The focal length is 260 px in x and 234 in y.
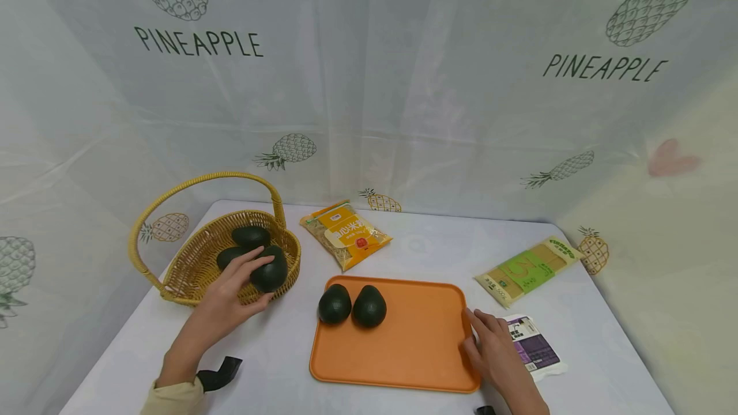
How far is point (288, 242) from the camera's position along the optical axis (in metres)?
0.606

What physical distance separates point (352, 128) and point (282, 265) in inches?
12.50

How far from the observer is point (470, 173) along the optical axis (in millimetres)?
598

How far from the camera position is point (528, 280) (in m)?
0.593

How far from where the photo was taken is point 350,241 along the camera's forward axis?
62.4 centimetres

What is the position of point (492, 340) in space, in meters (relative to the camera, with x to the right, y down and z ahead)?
(0.210, 0.249, 0.444)

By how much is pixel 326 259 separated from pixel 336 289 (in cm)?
10.5

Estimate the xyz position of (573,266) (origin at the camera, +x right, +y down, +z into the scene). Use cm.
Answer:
(49.4, 15.8, 63.2)

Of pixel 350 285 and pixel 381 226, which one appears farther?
pixel 381 226

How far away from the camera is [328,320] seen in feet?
1.644

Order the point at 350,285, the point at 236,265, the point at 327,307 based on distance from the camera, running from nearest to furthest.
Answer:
the point at 236,265
the point at 327,307
the point at 350,285

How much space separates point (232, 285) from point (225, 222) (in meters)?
0.292

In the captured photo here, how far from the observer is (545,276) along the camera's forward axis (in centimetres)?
60.3

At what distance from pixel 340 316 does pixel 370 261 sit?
0.167 m

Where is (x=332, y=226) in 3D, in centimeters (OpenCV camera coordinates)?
(-9.0, 5.3, 66.1)

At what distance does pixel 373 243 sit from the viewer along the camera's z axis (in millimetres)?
647

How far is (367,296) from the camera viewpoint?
0.527 m

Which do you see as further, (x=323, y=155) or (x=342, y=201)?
(x=342, y=201)

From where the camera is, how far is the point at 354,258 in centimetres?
61.9

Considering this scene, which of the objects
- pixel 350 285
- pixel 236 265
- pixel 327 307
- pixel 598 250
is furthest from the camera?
pixel 598 250

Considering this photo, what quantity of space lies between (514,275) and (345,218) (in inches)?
16.74

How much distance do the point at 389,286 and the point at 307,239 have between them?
0.256 meters

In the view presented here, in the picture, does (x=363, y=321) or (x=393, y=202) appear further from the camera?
(x=393, y=202)
